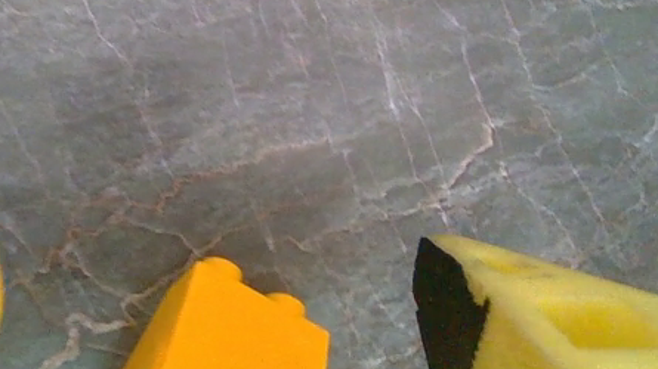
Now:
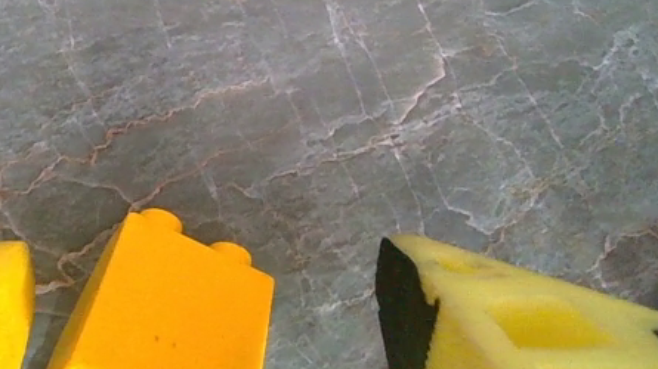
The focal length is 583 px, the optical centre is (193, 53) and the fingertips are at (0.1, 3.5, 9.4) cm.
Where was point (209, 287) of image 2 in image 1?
[271, 338]
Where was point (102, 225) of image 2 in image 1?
[165, 269]
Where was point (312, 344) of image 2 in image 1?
out of view
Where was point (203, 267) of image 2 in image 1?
[264, 318]
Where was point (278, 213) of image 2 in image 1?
[330, 267]
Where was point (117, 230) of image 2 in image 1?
[183, 277]
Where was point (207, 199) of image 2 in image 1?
[265, 251]
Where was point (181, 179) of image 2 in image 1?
[241, 230]
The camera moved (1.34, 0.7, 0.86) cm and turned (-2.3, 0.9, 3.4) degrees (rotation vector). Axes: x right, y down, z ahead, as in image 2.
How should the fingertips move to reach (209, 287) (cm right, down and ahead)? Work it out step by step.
In image 1: (271, 338)
Lens distortion: small
Without the rotation = (271, 338) rotated by (2.3, -0.9, -3.4) degrees = (276, 304)
Disparity in x = 276 - 209 = 67 px
Pixels from centre = 276 - 193 = 83 px
Depth = (focal length · move right - pixels from centre · move ahead) / disparity = (583 · 1.34 - 83 · 0.86) / 67 = (781.22 - 71.38) / 67 = 709.84 / 67 = 10.6 cm
Right of the camera = (x - centre x) · depth / focal length = (209 - 193) · 10.6 / 583 = 0.3 cm
Down from the camera = (y - centre y) · depth / focal length = (287 - 53) · 10.6 / 583 = 4.3 cm
Offset = (right, down, depth) - fingertips = (0.3, 4.3, 10.6) - (0.1, 3.5, 9.4) = (0.2, 0.8, 1.2) cm
Between the fingers? maybe
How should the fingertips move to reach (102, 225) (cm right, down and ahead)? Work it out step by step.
In image 1: (165, 269)
Lens distortion: small
Without the rotation = (165, 269) rotated by (2.3, -0.9, -3.4) degrees = (168, 244)
Disparity in x = 168 - 102 = 66 px
Pixels from centre = 168 - 193 = -25 px
Depth = (focal length · move right - pixels from centre · move ahead) / disparity = (583 · 1.34 - (-25) · 0.86) / 66 = (781.22 - (-21.5)) / 66 = 802.72 / 66 = 12.2 cm
Right of the camera = (x - centre x) · depth / focal length = (102 - 193) · 12.2 / 583 = -1.9 cm
Down from the camera = (y - centre y) · depth / focal length = (225 - 53) · 12.2 / 583 = 3.6 cm
Offset = (right, down, depth) - fingertips = (-1.9, 3.6, 12.2) - (0.1, 3.5, 9.4) = (-2.0, 0.1, 2.8) cm
Between the fingers? no
